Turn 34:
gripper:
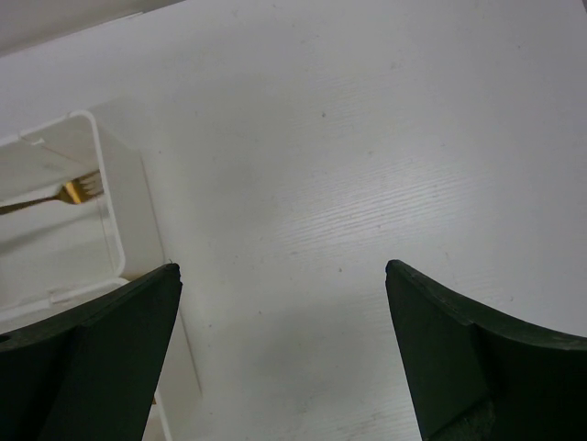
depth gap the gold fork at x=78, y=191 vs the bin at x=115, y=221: 102 millimeters
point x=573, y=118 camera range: 331 millimeters
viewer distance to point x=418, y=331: 110 millimeters
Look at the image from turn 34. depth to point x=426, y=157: 343 millimeters
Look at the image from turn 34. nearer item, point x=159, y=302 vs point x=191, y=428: point x=159, y=302
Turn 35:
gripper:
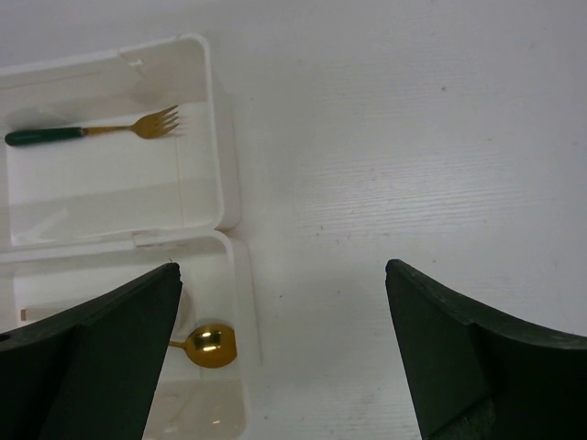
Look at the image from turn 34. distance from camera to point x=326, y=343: 336 millimeters
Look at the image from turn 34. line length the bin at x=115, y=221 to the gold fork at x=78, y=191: 140 millimeters
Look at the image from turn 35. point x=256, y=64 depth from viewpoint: 342 millimeters
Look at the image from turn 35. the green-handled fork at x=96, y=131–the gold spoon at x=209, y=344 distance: 233 millimeters
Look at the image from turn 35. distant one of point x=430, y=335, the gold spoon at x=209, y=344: the gold spoon at x=209, y=344
